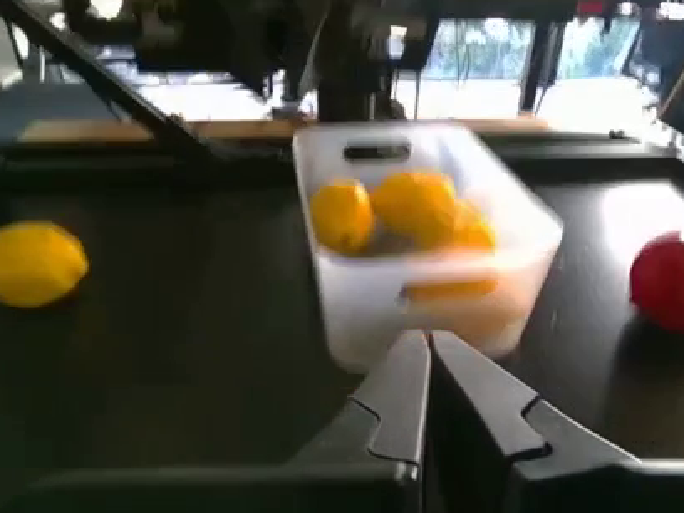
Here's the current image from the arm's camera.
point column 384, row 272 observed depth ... 28.0 cm
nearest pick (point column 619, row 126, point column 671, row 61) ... Point column 619, row 126
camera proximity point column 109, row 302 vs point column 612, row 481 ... Point column 612, row 481
